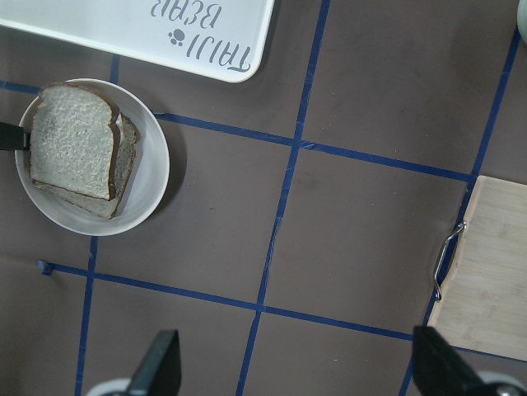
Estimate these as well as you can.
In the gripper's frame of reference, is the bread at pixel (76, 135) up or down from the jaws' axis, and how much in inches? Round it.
Offset is 4 inches up.

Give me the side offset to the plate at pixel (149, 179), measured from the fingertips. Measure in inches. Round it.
I'd say 7 inches to the left.

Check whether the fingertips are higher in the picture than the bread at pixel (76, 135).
No.

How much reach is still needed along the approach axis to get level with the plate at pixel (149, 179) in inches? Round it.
Approximately 14 inches.

